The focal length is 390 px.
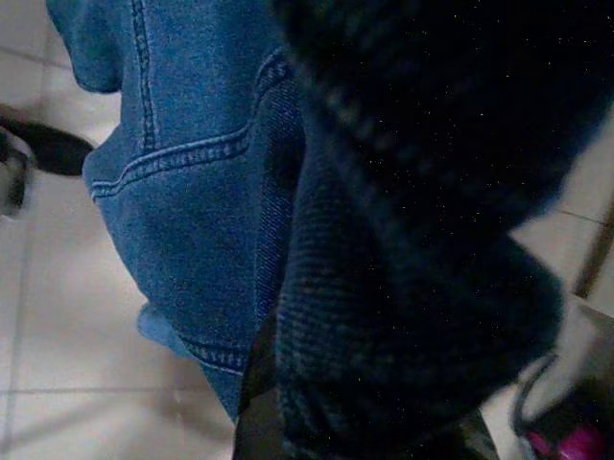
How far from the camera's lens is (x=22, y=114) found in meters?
0.536

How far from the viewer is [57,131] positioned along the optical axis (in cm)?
55.3

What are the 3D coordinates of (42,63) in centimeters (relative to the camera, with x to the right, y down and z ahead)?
(-35.4, -22.5, 52.5)

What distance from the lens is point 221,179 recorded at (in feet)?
0.363

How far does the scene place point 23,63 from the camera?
20.40 inches

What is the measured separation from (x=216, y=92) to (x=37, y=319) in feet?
2.162

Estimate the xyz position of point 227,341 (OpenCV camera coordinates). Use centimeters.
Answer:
(-2.1, 3.2, 10.8)

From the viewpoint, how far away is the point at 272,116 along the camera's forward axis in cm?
8.9

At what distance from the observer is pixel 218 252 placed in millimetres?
109

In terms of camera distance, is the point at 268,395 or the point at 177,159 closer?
the point at 268,395

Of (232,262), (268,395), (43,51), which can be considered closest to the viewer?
(268,395)

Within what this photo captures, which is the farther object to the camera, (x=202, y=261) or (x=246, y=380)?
(x=202, y=261)

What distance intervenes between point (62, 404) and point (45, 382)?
51 millimetres

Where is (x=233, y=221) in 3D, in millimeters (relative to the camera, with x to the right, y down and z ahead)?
(-19, -2, 106)

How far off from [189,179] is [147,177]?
0.062 ft

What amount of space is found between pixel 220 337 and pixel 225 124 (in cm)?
6.1

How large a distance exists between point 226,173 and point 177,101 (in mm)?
34

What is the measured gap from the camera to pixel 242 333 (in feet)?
0.346

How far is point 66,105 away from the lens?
0.547 metres

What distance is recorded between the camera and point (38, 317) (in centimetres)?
60.9

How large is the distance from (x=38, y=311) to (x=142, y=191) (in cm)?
61.9

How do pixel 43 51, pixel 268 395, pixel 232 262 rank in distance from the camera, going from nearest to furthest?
pixel 268 395, pixel 232 262, pixel 43 51

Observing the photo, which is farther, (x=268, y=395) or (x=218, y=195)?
(x=218, y=195)
